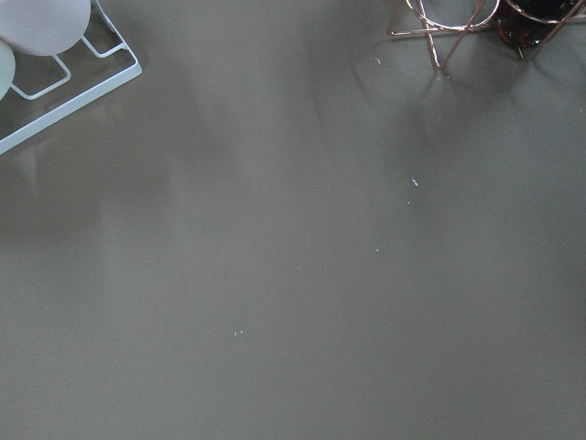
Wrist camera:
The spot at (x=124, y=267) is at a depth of 35.2 cm.
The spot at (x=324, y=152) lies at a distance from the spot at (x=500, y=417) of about 25.9 cm.
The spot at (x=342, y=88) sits 40.2 cm from the camera.
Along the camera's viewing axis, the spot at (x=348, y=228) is 36.7 cm out.
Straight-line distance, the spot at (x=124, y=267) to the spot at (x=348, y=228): 19.0 cm.
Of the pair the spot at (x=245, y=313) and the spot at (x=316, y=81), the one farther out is the spot at (x=316, y=81).
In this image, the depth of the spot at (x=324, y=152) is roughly 38.4 cm.
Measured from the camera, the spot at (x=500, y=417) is 33.3 cm away.
